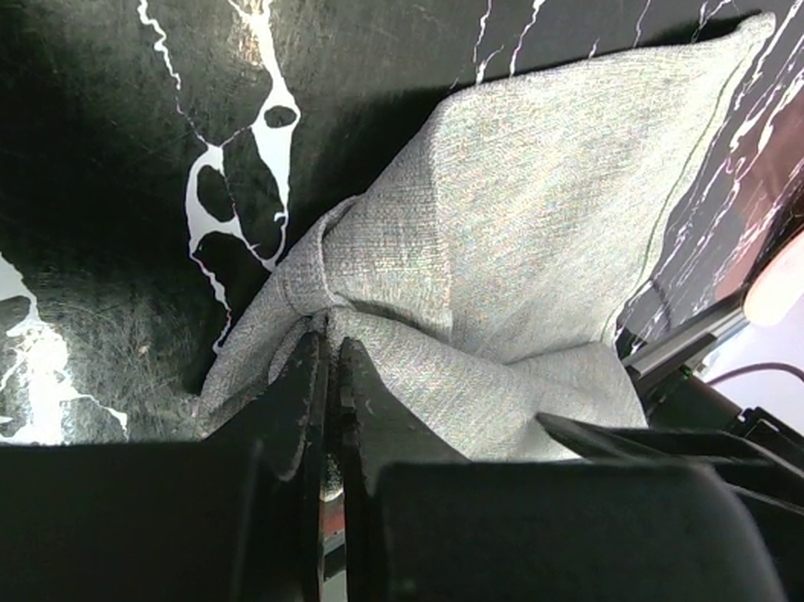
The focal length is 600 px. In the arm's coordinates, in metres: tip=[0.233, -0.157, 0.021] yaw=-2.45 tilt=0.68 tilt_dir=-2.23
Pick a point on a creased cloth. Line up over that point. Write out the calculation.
Creased cloth: at (484, 268)
Spot straight below the gripper: (337, 343)
Offset right in the picture ~ 0.071 m
Offset up in the picture ~ -0.021 m, ignoring height (the point only appears above the landing spot because of the viewpoint)
Picture right, in the arm's axes = (cos(yaw), sin(yaw)) = (cos(-2.45), sin(-2.45)) = (-0.770, -0.638)
Picture up, in the arm's axes = (-sin(yaw), cos(yaw)) = (0.638, -0.770)
Move = offset right * picture right + offset up * picture up = 0.071 * (-0.770, -0.638) + (-0.021) * (0.638, -0.770) = (-0.068, -0.029) m
Goal = tip + move = (0.233, -0.157) + (-0.068, -0.029) = (0.165, -0.186) m
Length of the move = sqrt((-0.068)**2 + (-0.029)**2) = 0.074 m
Lined up already (within 0.02 m)? 0.074 >= 0.02, so no
